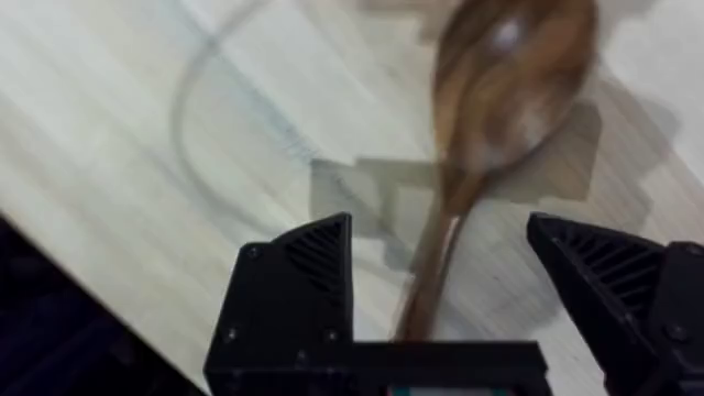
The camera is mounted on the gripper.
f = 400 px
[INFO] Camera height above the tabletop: 22.4 cm
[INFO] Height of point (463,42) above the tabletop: 1.9 cm
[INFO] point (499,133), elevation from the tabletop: 1.6 cm
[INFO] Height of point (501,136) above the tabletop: 1.6 cm
